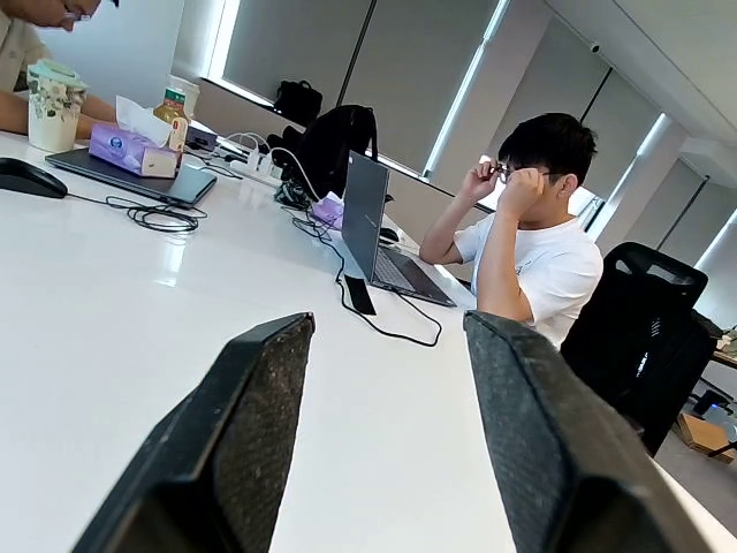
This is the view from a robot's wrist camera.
> Estimate depth: pixel (12, 364). [cm] Leave out the unit.
25.9
> Can you tell how far pixel (298, 207) is from the camera in cm? Leave out the unit.
106.5
> Report the depth value at pixel (544, 304). [cm] Leave out the unit.
81.2
> need distance pixel (525, 191) to pixel (36, 202)
[cm] Leave out the unit.
84.5
> Between pixel (36, 202) and pixel (525, 191), which is at greater depth?
pixel (525, 191)
> How much distance lies between pixel (544, 304) and pixel (12, 364), point to point in cm? Leave out the unit.
86.0
